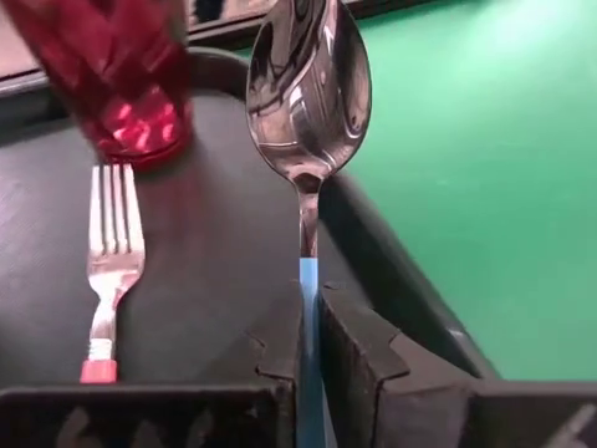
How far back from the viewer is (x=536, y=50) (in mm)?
355

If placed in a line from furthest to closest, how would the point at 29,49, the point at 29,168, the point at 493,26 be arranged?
1. the point at 493,26
2. the point at 29,168
3. the point at 29,49

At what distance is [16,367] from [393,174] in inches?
9.02

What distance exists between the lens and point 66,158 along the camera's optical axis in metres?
0.252

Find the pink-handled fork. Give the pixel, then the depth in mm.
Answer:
(111, 254), 212 mm

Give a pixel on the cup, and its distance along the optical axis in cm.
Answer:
(113, 69), 18.2 cm

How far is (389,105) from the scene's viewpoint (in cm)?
30.0

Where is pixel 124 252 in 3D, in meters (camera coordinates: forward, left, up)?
(0.213, 0.095, -0.015)

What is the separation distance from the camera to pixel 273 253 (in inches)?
8.69

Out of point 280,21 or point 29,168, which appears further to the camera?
point 29,168

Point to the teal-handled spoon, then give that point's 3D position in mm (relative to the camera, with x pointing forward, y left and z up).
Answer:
[309, 76], at (115, -3, 42)

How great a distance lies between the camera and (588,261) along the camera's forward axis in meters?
0.230

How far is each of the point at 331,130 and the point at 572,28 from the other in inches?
15.06

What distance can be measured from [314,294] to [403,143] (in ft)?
0.669

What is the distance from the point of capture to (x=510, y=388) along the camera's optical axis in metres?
0.036

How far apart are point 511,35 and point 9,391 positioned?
0.435 metres

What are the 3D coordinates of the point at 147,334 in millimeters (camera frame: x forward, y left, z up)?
(190, 73, -53)

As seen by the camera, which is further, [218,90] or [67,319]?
[218,90]

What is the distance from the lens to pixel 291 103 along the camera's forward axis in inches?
4.65

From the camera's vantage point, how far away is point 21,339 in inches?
7.25
